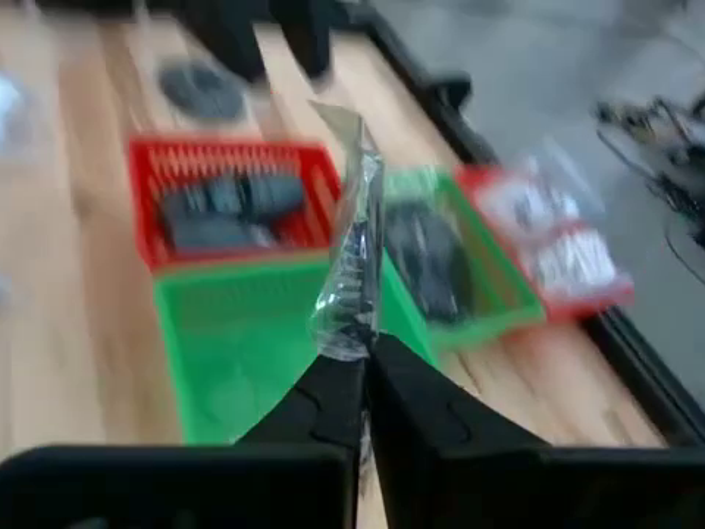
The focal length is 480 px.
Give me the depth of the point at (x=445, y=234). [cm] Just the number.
39.7
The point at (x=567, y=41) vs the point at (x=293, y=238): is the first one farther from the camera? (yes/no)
Yes
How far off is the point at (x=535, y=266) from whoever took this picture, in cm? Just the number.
41.0
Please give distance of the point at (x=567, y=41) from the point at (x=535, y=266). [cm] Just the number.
409.4
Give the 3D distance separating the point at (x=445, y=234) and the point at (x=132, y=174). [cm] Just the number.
24.2
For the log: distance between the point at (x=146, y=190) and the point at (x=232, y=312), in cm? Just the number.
11.6
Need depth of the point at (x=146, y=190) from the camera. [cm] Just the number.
33.5
